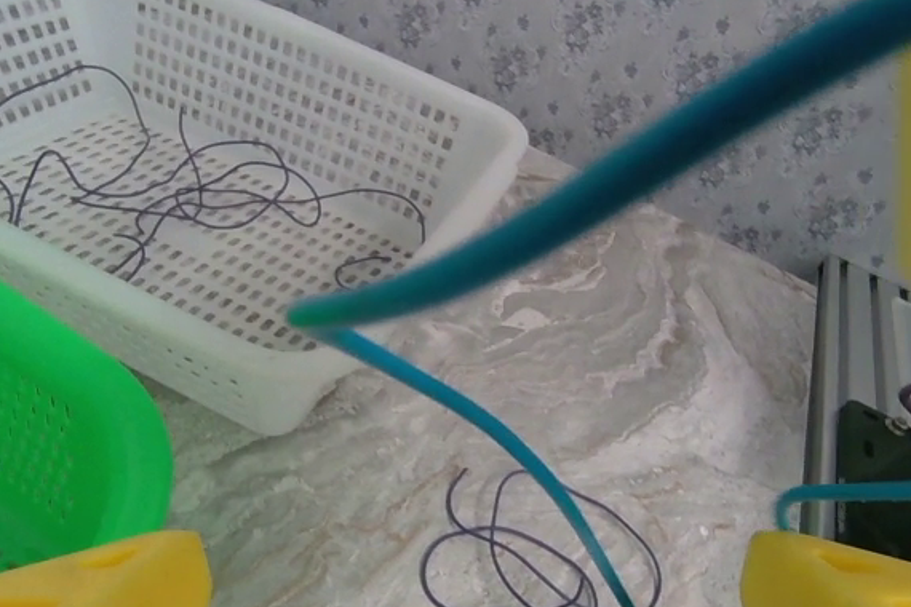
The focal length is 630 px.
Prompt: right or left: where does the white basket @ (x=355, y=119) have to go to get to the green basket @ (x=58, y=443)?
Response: left

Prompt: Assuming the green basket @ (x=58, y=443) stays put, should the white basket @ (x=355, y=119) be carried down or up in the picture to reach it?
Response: down

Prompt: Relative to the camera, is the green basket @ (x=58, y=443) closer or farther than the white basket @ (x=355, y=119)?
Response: closer

